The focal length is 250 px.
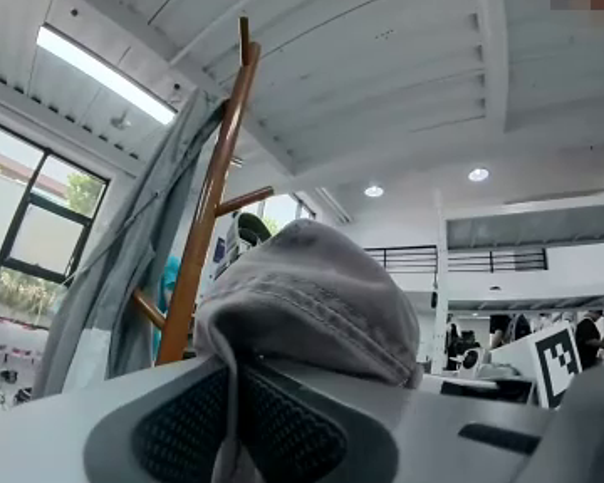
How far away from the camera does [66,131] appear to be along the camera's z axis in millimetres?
2003

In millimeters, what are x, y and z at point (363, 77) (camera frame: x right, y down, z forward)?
(511, -1201, 1745)

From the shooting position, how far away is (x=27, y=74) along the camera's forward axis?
1279 millimetres

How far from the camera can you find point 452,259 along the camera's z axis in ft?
22.485

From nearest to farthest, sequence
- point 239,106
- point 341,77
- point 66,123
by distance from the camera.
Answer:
point 239,106, point 341,77, point 66,123

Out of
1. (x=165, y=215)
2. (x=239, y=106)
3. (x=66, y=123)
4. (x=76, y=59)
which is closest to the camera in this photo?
(x=165, y=215)

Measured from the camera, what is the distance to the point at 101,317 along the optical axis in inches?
9.38

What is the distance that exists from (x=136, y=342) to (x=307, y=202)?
7.154 metres

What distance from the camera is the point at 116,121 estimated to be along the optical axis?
166.0 cm

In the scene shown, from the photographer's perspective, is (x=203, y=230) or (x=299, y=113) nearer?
(x=203, y=230)

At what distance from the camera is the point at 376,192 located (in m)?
7.284

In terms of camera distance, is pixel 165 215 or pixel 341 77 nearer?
pixel 165 215

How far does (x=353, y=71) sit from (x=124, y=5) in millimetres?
1687

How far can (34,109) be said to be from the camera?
1626 mm

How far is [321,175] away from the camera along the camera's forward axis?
2.621m

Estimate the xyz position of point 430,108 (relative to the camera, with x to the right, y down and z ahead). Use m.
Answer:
(1.108, -1.065, 1.958)

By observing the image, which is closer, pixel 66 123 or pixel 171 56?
pixel 171 56

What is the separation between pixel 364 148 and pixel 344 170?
29.9 centimetres

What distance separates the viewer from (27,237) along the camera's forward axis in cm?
189.4

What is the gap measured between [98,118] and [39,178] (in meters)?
1.119

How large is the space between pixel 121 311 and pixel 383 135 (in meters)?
2.548

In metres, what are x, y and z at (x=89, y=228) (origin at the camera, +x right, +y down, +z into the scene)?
(-2.718, -0.140, 2.550)

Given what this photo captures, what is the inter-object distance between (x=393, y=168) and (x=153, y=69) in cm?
233.0
